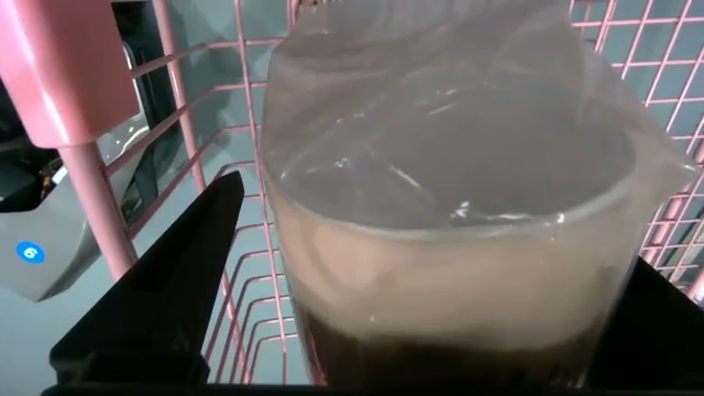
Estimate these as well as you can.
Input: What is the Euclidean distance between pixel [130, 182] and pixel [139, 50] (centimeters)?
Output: 24.3 centimeters
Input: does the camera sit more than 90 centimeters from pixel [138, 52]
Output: no
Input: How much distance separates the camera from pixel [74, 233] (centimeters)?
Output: 67.9 centimeters
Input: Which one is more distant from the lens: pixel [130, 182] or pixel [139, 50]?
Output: pixel [130, 182]
